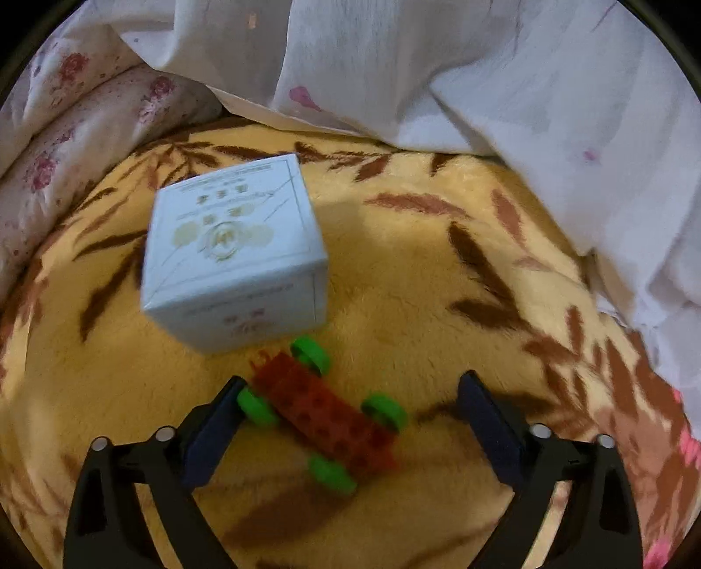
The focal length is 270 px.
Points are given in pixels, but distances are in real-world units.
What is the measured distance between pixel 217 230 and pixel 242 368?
63 millimetres

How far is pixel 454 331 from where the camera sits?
13.1 cm

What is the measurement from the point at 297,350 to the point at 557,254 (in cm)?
20.6

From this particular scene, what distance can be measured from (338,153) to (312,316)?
0.182m

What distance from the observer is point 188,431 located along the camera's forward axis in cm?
6.7

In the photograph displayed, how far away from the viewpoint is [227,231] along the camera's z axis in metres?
0.078

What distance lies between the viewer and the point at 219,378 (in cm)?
10.8

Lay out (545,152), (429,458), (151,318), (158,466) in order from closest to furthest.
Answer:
(158,466) → (151,318) → (429,458) → (545,152)

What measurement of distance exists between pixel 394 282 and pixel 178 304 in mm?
105

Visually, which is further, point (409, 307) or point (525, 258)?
point (525, 258)

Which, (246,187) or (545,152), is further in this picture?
(545,152)

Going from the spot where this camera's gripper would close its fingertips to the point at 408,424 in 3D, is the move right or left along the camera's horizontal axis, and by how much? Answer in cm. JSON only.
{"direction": "right", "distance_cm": 2.3}

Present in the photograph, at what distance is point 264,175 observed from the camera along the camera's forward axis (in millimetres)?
90

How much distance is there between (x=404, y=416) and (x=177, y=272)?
0.094 m

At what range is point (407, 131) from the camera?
7.62 inches

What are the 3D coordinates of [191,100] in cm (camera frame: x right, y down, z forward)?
(-21.5, -27.1, 23.3)

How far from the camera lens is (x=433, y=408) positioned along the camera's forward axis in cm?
11.0

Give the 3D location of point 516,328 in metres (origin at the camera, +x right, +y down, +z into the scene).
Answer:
(0.094, 0.014, 0.134)

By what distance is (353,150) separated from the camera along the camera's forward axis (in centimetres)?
22.4

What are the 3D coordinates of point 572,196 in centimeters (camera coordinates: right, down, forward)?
(14.1, -6.9, 12.0)

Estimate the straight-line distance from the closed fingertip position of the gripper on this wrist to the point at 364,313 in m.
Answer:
0.032

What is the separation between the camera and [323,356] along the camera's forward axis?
11.0 cm

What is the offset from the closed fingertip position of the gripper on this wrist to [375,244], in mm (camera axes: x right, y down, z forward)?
(12, -71, 26)

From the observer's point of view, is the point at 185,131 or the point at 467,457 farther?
the point at 185,131

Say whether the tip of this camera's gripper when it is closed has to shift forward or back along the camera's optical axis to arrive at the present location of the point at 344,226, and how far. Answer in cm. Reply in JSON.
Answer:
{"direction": "forward", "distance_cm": 3.3}

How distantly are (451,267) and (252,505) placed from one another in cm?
15.8

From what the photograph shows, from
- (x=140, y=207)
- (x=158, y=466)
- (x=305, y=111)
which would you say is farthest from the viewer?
(x=305, y=111)
